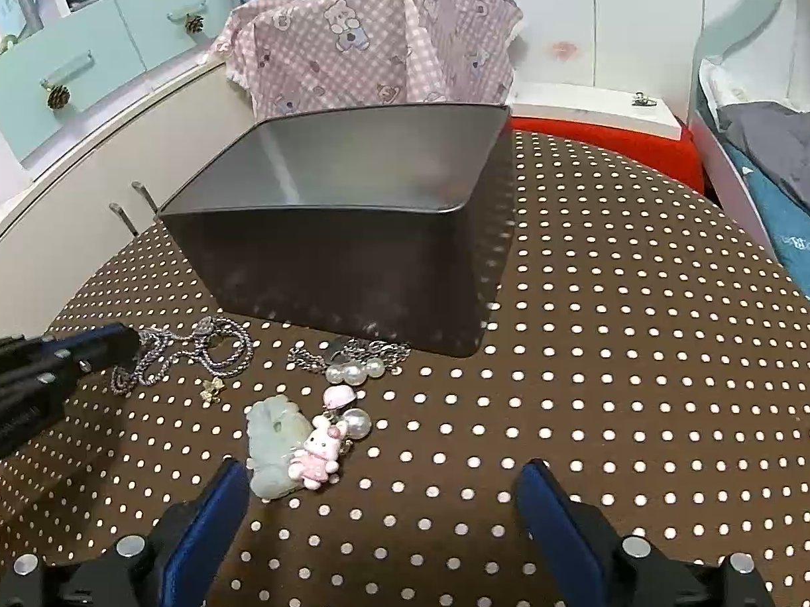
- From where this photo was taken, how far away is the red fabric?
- About 874mm
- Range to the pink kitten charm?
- About 133mm
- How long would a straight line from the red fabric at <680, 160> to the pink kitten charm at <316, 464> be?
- About 1334mm
